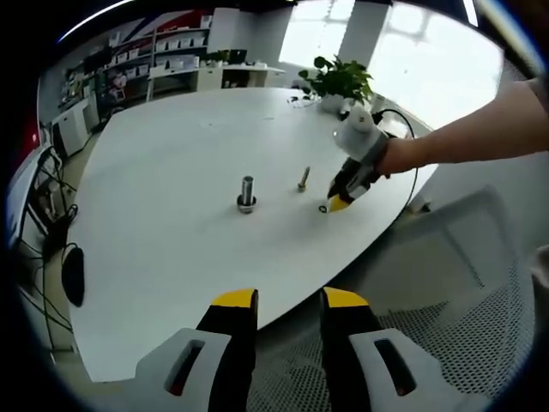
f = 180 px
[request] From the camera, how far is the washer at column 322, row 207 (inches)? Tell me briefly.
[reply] It's roughly 15.1 inches from the lens.
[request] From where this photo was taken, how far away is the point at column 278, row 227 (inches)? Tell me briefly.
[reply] It's roughly 12.8 inches from the lens.
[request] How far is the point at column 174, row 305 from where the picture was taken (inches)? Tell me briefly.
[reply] Approximately 7.7 inches.
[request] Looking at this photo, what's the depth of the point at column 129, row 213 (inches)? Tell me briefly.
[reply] 10.5 inches or so.
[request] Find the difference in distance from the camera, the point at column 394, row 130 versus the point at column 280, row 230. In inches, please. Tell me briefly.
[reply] Depth difference is 32.9 inches.
